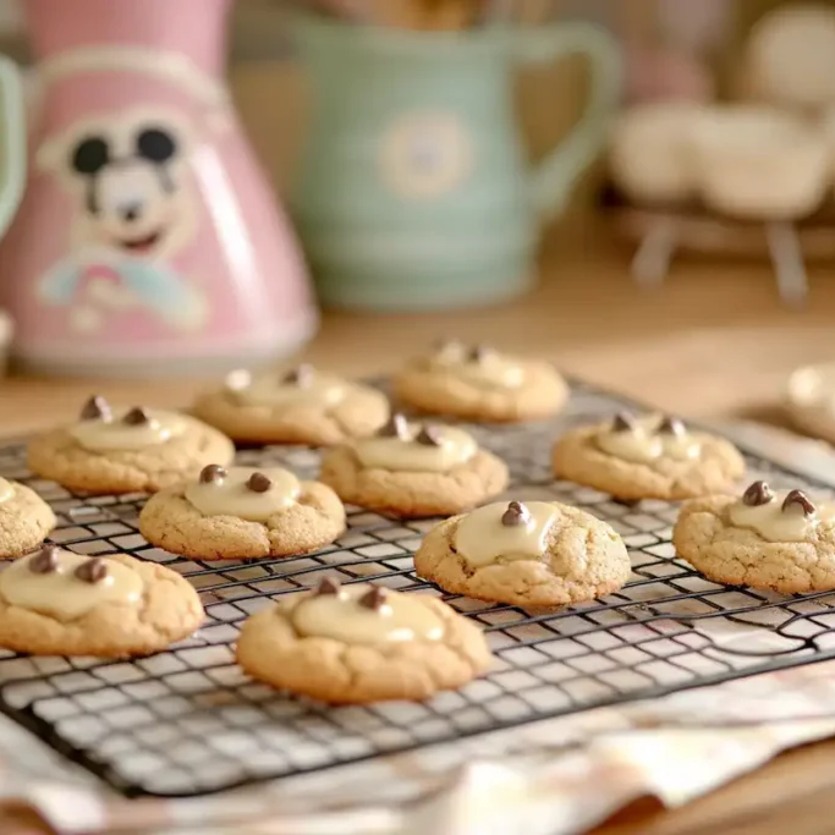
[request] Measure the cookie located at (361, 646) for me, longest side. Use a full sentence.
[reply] The actual length of the cookie located at (361, 646) is close to 2.7 inches.
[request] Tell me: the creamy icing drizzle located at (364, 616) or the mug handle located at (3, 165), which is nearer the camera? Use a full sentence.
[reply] Checking the creamy icing drizzle located at (364, 616) against the mug handle located at (3, 165), the one with less depth is the creamy icing drizzle.
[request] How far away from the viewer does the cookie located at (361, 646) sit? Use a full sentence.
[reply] The range from the camera to the cookie located at (361, 646) is 29.0 inches.
